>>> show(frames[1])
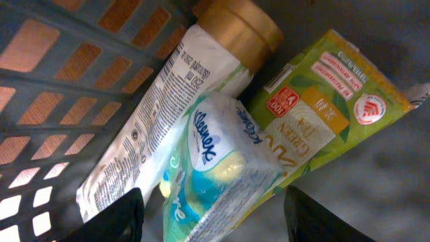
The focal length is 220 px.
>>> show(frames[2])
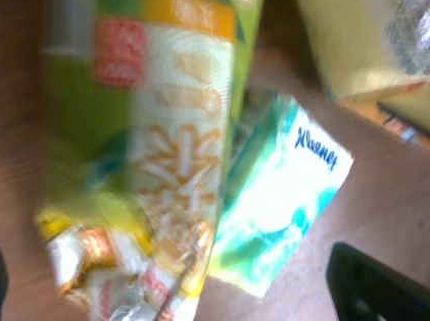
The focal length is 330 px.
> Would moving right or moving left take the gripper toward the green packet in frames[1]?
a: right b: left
a
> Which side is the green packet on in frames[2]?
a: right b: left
a
